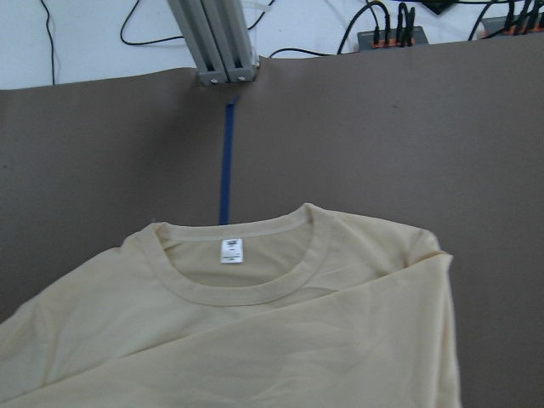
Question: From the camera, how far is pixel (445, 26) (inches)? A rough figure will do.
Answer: 23 inches

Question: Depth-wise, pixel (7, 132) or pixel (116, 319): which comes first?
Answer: pixel (116, 319)

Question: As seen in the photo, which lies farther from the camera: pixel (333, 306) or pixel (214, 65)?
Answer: pixel (214, 65)

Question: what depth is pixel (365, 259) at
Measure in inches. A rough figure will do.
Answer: 15 inches

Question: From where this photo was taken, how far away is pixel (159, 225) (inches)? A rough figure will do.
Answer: 16 inches

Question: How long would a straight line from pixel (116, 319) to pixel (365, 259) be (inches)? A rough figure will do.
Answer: 10 inches

